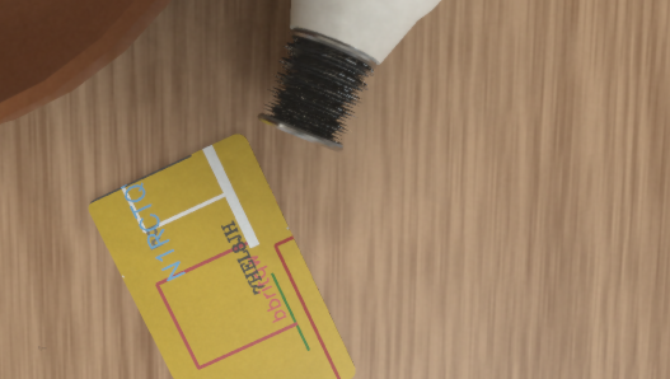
pixel (249, 199) depth from viewpoint (mm):
191
the card near (223, 288) z-depth (mm):
194
pixel (615, 130) z-depth (mm):
191
pixel (97, 106) distance from lens (mm):
189
pixel (279, 331) z-depth (mm):
195
